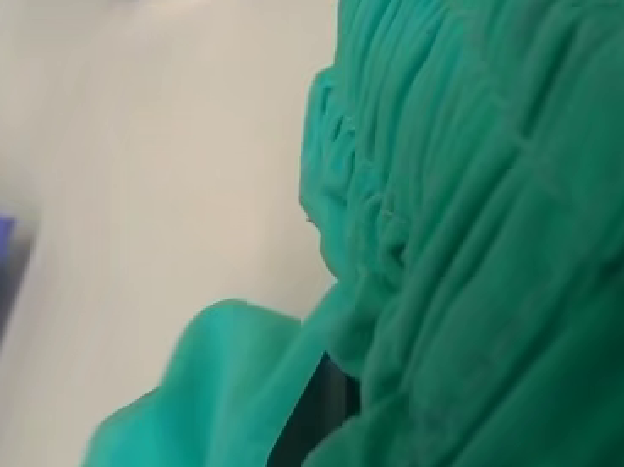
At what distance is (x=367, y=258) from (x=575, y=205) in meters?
0.026

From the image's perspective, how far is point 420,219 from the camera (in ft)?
0.231

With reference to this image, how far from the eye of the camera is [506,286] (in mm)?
62

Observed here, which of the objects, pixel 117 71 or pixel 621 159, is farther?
pixel 117 71

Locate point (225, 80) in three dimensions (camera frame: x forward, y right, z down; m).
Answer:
(0.377, -0.047, -0.085)

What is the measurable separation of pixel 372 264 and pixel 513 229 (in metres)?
0.018

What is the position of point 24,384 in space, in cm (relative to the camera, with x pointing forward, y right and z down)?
(35.8, -15.1, 8.0)

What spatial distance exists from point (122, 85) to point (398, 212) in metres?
0.388

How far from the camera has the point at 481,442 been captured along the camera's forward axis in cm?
5.9

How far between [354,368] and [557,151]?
3.1 centimetres

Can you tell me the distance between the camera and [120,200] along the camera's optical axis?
0.381 meters

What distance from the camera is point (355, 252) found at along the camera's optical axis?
7.9 centimetres

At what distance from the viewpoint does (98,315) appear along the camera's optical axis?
1.149 ft

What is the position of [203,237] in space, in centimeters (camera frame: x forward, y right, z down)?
(33.3, -5.3, 0.2)

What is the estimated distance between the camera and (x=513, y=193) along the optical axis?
64 millimetres

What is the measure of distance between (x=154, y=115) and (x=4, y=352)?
0.517 ft

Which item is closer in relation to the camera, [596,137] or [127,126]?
[596,137]

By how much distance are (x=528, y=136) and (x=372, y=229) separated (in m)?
0.021

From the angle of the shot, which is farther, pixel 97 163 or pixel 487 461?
pixel 97 163

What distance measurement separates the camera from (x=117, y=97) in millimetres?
426

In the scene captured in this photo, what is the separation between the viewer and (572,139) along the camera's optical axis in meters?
0.060
